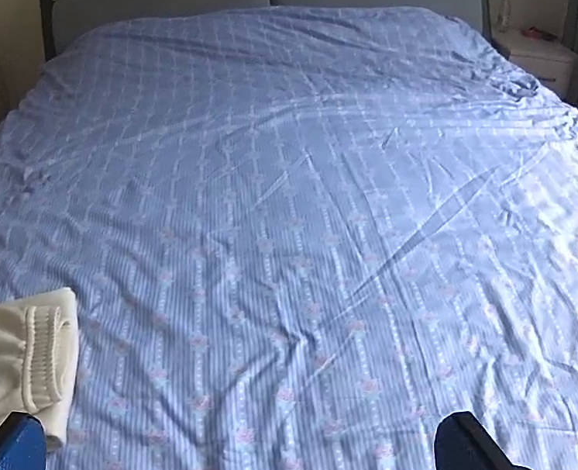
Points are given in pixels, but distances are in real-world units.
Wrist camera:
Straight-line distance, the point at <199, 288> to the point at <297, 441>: 26.8 cm.
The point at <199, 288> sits 66.3 cm from the camera.
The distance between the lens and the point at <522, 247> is 72.1 cm.
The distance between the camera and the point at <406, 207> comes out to 80.1 cm.
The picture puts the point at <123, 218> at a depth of 78.8 cm.
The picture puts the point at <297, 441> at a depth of 48.8 cm.
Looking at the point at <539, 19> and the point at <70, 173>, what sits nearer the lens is the point at <70, 173>.
